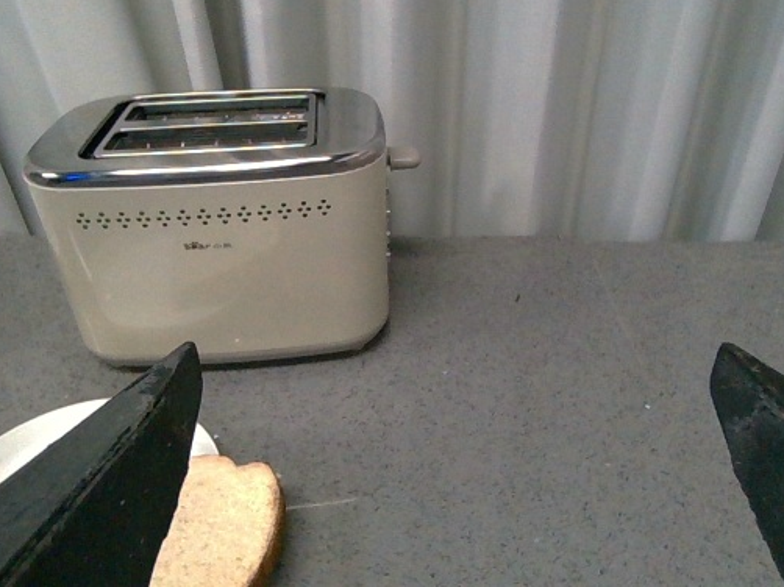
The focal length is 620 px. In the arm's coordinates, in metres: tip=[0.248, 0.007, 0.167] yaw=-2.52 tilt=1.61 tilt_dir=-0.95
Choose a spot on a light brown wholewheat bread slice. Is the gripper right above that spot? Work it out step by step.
Light brown wholewheat bread slice: at (224, 539)
Where the gripper would land: below the image
Gap right in the image ~ -0.109 m
Gap up in the image ~ 0.140 m
Image right, in the arm's axes = (cos(yaw), sin(yaw)) = (cos(-2.52), sin(-2.52)) = (-0.813, -0.582)
Image up, in the arm's axes = (-sin(yaw), cos(yaw)) = (0.582, -0.813)
Move = gap right * image right + gap up * image up = -0.109 * (-0.813, -0.582) + 0.140 * (0.582, -0.813) = (0.170, -0.050) m
Target = tip + move = (0.248, 0.007) + (0.170, -0.050) = (0.418, -0.043) m
Distance to move = sqrt(0.170**2 + (-0.050)**2) = 0.177 m
Lined up (within 0.02 m)? 0.177 >= 0.02, so no
